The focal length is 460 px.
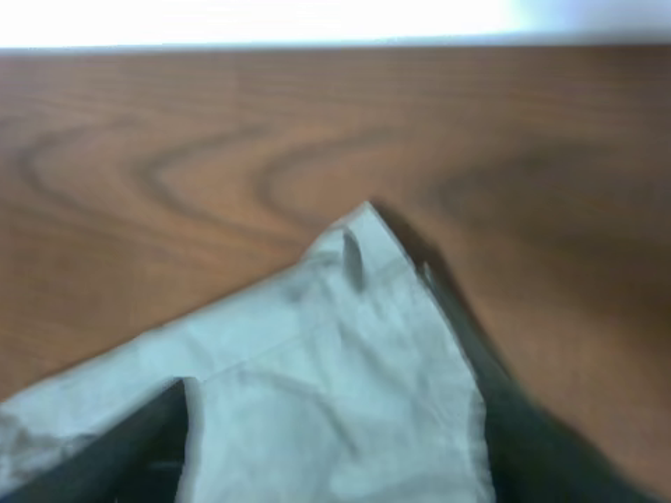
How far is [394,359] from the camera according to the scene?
9.39 inches

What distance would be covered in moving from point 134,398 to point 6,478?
0.323ft

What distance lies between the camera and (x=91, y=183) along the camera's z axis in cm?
32.2

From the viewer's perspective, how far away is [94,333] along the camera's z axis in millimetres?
290

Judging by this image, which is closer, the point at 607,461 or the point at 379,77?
the point at 607,461

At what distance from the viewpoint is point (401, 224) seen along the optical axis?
0.257m

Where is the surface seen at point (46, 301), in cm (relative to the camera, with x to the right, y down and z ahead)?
(-19.5, 3.4, 30.5)

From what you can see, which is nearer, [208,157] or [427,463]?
[427,463]

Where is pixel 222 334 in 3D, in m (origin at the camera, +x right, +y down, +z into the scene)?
(-0.066, 0.049, 0.267)

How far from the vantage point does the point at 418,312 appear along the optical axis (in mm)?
242

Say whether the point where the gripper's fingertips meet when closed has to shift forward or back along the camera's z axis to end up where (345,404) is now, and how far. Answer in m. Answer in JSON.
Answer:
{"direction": "forward", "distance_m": 0.144}

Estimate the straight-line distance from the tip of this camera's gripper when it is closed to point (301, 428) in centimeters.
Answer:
16.0

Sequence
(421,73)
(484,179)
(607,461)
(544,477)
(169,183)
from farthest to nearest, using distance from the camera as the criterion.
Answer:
(169,183)
(421,73)
(484,179)
(607,461)
(544,477)

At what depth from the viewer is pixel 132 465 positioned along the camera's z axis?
0.226ft

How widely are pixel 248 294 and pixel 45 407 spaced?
0.495ft

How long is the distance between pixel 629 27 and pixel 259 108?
0.221m

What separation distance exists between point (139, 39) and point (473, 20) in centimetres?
24.2

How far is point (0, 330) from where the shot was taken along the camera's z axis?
30.9cm

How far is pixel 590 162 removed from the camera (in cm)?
23.9

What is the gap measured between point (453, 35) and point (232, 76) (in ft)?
0.490

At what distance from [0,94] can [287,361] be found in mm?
336

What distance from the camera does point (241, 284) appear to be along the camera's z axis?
10.72 inches

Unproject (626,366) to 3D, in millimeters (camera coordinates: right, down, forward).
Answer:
(137, 54, 212)

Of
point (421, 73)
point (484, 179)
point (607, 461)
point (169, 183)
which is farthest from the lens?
point (169, 183)

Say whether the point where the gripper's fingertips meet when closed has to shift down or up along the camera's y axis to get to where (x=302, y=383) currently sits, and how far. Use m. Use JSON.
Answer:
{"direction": "down", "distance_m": 0.038}

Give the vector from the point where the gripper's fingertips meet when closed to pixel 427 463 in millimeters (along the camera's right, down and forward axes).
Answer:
(45, 70, 127)

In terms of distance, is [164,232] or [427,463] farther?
[164,232]
